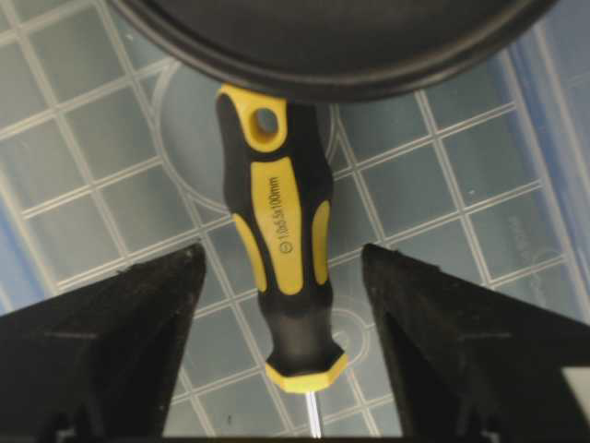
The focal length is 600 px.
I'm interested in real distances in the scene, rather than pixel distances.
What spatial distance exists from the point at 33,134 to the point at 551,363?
16.0cm

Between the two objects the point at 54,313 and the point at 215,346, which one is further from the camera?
the point at 215,346

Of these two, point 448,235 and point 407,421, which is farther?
point 448,235

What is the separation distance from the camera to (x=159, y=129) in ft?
0.59

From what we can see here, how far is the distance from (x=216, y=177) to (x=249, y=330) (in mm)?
52

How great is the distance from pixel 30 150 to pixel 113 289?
9.2cm

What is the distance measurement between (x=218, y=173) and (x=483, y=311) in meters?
0.10

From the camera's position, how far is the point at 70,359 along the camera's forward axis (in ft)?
0.27

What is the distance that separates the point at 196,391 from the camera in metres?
0.21

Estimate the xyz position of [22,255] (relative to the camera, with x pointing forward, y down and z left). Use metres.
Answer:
(0.194, 0.008, 0.087)

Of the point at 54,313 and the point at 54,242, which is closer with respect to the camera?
the point at 54,313

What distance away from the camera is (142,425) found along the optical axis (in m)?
0.12

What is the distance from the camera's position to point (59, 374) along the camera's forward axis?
80 millimetres

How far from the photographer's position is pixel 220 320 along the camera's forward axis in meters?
0.20

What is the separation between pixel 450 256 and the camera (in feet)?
0.61

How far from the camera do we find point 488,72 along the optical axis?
0.557 ft

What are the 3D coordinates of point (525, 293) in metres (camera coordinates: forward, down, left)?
(0.187, 0.020, -0.073)

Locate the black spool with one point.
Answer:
(333, 42)
